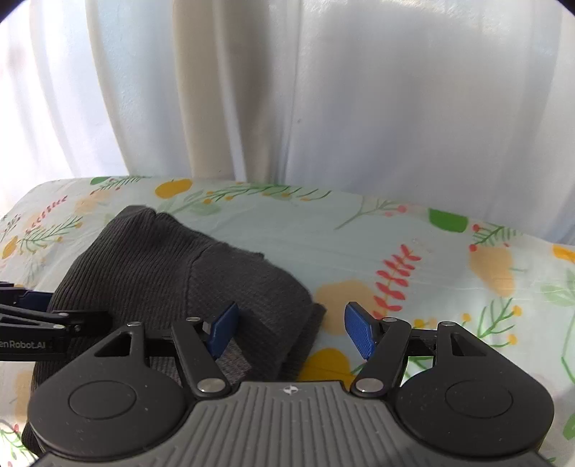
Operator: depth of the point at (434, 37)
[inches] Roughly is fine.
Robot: about 9 in
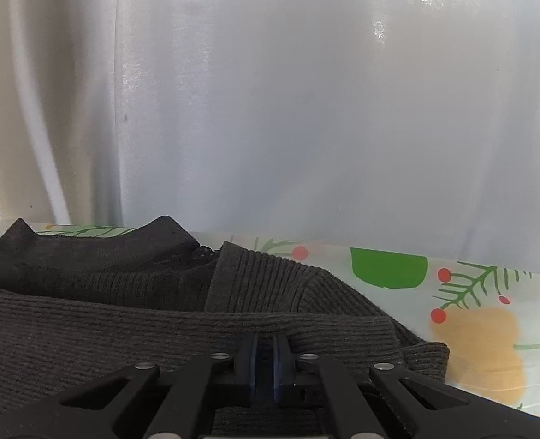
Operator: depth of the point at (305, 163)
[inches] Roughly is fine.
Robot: about 11 in
